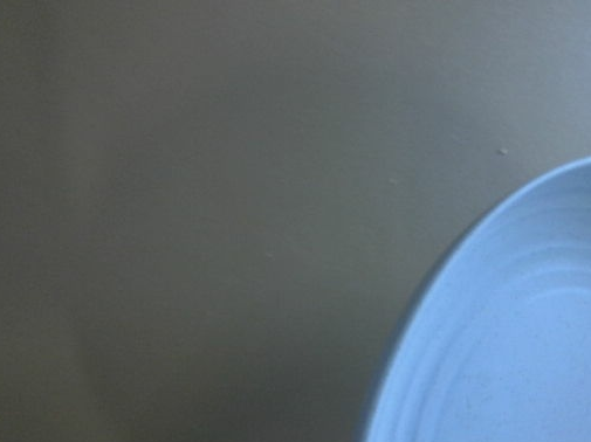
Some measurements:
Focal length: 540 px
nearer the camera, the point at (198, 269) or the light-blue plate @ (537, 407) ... light-blue plate @ (537, 407)
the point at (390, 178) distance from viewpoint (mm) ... 248
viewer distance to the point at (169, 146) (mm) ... 219
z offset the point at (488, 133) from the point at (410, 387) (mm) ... 98
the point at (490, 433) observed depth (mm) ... 174
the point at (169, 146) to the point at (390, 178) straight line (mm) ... 98
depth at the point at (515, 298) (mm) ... 178
